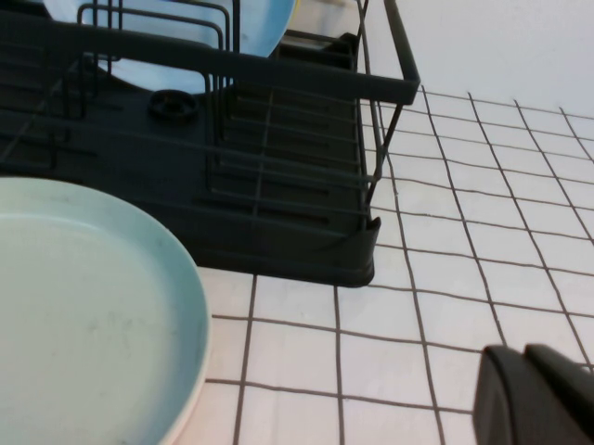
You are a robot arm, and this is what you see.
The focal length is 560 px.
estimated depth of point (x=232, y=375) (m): 0.281
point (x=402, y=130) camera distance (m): 0.513
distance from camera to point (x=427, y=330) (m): 0.331
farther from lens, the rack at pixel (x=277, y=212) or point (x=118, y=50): rack at pixel (x=277, y=212)
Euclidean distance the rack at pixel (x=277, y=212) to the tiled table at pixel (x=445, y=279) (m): 0.118
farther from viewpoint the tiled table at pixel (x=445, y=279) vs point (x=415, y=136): point (x=415, y=136)
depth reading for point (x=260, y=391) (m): 0.278
